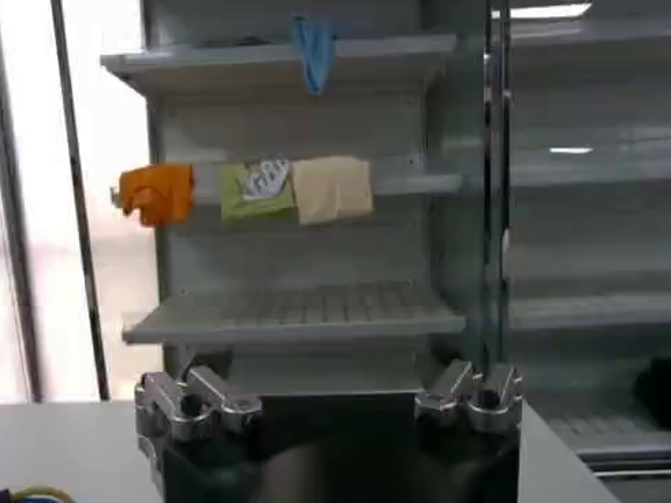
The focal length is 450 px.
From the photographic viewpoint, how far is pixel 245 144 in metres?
1.51

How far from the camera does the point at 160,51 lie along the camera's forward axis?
45.67 inches

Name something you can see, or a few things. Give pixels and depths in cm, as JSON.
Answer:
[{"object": "shelf garments", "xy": [248, 193], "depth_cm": 112.4}]

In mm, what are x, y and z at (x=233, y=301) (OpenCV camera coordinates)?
(-323, 156, 1405)

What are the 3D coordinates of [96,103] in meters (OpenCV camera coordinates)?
(-0.899, -0.556, 1.659)

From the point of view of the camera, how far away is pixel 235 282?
5.035 ft

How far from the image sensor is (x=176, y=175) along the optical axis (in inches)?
44.37

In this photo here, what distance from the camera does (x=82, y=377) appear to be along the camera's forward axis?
1.83m

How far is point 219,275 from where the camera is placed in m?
1.53

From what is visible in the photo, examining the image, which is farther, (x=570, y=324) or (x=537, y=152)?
(x=537, y=152)

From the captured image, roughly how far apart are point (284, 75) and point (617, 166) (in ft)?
2.96

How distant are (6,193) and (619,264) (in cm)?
227.3

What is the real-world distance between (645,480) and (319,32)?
52.82 inches

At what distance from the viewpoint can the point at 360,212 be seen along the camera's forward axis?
3.740 ft

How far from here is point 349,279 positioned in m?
1.54

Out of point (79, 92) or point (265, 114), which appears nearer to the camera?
point (265, 114)

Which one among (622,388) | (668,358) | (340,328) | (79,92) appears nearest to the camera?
(340,328)

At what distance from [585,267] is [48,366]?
6.904ft
